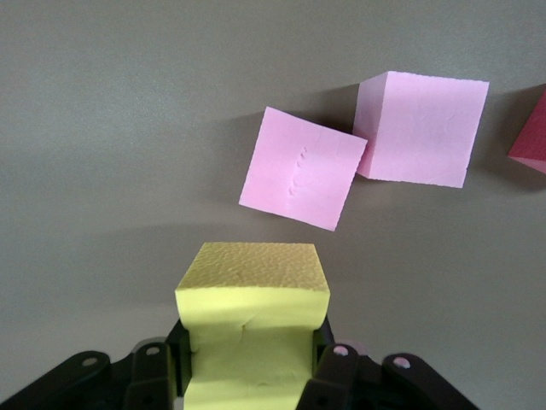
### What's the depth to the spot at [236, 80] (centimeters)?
24.1

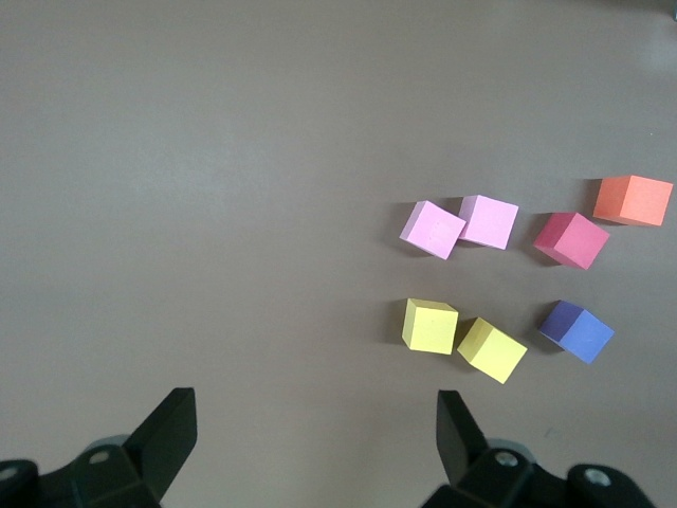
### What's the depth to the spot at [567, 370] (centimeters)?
65.6

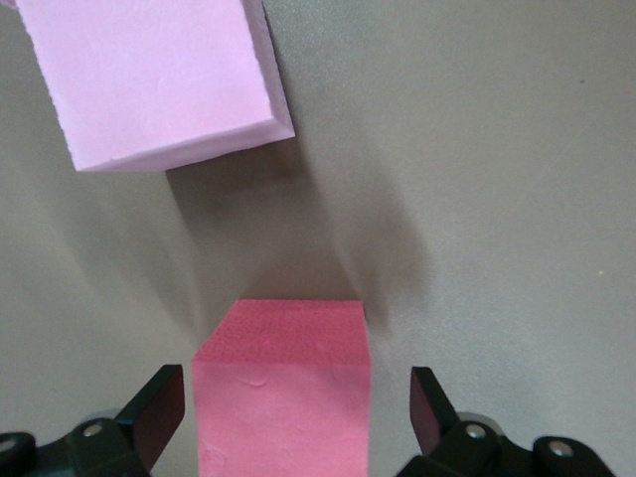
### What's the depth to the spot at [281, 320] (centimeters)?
15.6

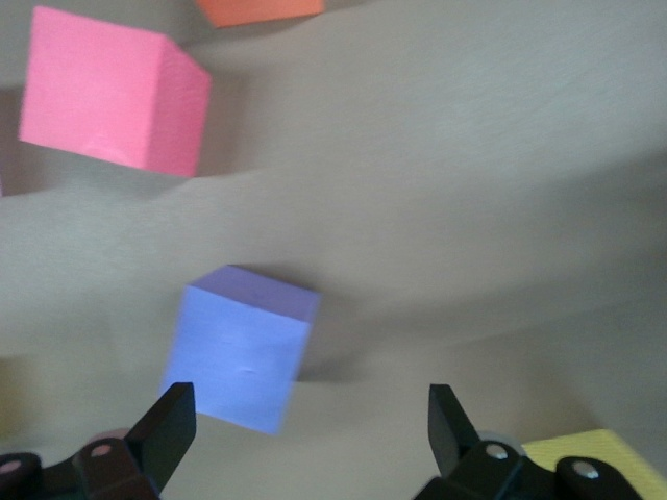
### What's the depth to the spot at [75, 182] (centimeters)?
24.4

